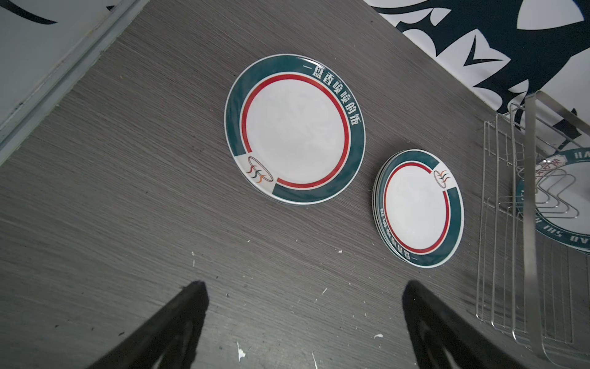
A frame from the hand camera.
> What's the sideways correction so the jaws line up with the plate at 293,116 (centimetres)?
left by 0.9 cm
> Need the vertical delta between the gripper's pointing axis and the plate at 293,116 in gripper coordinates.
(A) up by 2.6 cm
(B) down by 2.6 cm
A
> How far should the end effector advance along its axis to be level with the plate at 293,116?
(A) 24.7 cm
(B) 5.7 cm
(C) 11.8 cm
A
